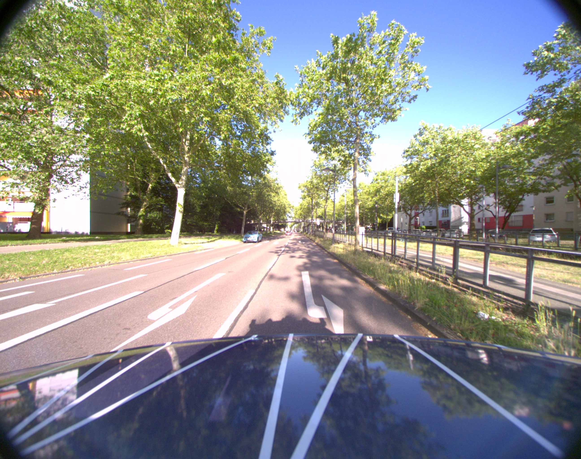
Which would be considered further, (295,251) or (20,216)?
(20,216)

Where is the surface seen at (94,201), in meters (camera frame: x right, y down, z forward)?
(-28.44, -4.38, 29.40)

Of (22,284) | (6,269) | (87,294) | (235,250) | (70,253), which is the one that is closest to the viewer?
(87,294)

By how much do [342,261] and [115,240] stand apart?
2048cm

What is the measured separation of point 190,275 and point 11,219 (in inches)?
1657

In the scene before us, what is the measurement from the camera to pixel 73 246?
44.2 ft

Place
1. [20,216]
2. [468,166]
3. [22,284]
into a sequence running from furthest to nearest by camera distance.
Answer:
[20,216] > [468,166] > [22,284]

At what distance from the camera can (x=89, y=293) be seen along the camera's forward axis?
5.82 metres

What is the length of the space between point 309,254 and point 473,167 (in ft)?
62.0

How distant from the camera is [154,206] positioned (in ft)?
98.2

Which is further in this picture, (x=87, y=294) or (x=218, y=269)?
(x=218, y=269)

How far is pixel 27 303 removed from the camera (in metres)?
5.04

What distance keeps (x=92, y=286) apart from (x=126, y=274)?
1636 millimetres

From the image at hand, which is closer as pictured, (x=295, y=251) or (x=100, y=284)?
(x=100, y=284)

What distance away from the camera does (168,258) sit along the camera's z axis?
1276 cm

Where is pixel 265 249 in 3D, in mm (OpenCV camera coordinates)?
(-2224, 1511, 17497)

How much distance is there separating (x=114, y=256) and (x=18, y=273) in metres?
3.90

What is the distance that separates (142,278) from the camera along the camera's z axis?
762 cm

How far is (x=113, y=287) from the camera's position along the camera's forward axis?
640cm

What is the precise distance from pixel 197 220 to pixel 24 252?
28055 millimetres

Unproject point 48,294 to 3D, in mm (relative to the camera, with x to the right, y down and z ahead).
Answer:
(-6860, 1767, 5756)

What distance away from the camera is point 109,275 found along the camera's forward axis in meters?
8.08

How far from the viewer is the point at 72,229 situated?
28606 millimetres
